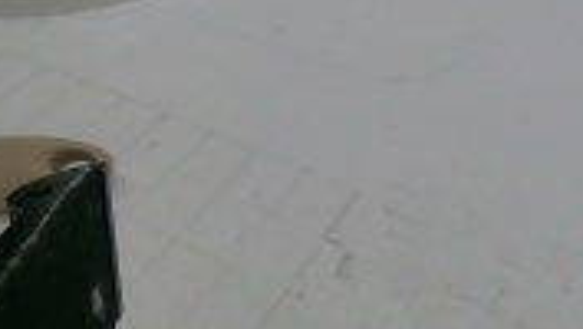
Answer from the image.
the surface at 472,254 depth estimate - 21.5 centimetres
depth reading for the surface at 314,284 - 20.6 centimetres
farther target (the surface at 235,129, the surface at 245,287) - the surface at 235,129
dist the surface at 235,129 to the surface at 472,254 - 9.4 centimetres
